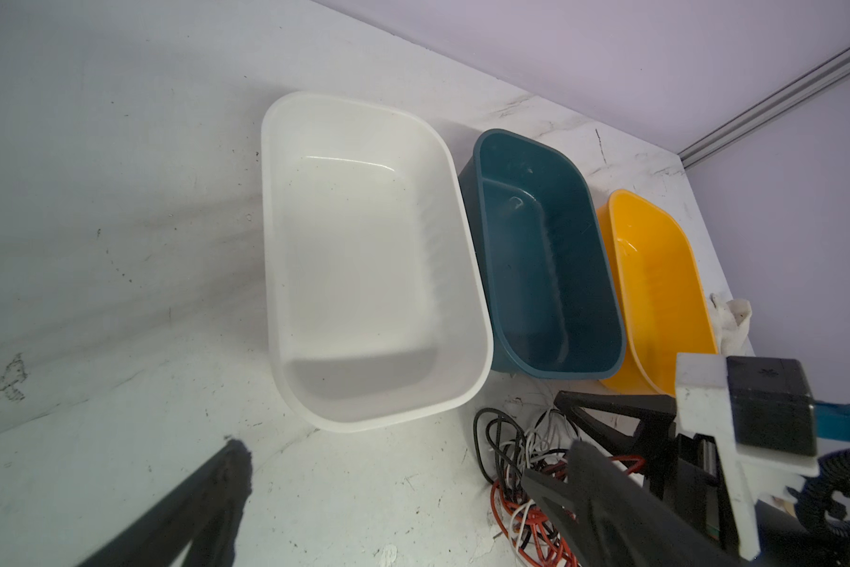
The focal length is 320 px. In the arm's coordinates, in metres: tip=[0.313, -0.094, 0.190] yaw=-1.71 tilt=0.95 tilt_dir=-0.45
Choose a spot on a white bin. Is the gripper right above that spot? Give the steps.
White bin: at (381, 339)
Spot straight below the gripper: (318, 444)
Offset right in the picture ≈ 0.045 m
Offset up in the picture ≈ 0.078 m
Picture right, in the arm's axes = (cos(yaw), sin(yaw)) = (cos(-1.71), sin(-1.71)) = (-0.139, -0.990)
Picture up, in the arm's axes = (-sin(yaw), cos(yaw)) = (0.990, -0.139)
Move = offset right × picture right + offset up × picture up = 0.045 × (-0.139, -0.990) + 0.078 × (0.990, -0.139) = (0.071, -0.055) m
Goal = tip + move = (0.313, -0.094) + (0.071, -0.055) = (0.384, -0.149) m
Distance to move = √(0.071² + (-0.055)²) = 0.090 m
Lined up (within 0.02 m)? 0.090 ≥ 0.02, so no
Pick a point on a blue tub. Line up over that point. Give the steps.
Blue tub: at (529, 207)
Spot straight below the gripper: (318, 444)
Offset right in the picture ≈ 0.240 m
Offset up in the picture ≈ 0.259 m
Picture right, in the arm's axes = (cos(yaw), sin(yaw)) = (cos(-1.71), sin(-1.71)) = (-0.139, -0.990)
Picture up, in the arm's axes = (-sin(yaw), cos(yaw)) = (0.990, -0.139)
Move = offset right × picture right + offset up × picture up = 0.240 × (-0.139, -0.990) + 0.259 × (0.990, -0.139) = (0.223, -0.274) m
Goal = tip + move = (0.313, -0.094) + (0.223, -0.274) = (0.536, -0.368) m
Distance to move = √(0.223² + (-0.274)²) = 0.353 m
Lined up to begin with (within 0.02 m)? 0.353 ≥ 0.02, so no
